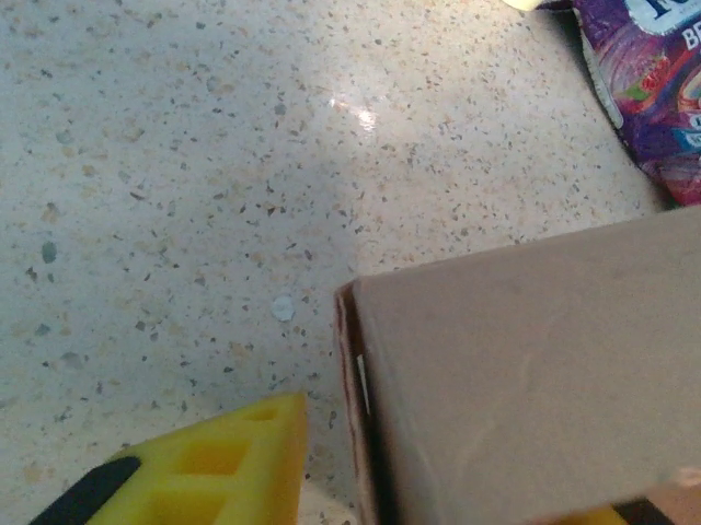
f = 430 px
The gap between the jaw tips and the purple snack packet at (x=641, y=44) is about 25.6 centimetres.
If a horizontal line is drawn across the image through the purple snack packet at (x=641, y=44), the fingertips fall below it.
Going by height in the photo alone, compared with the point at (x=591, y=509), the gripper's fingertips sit higher.
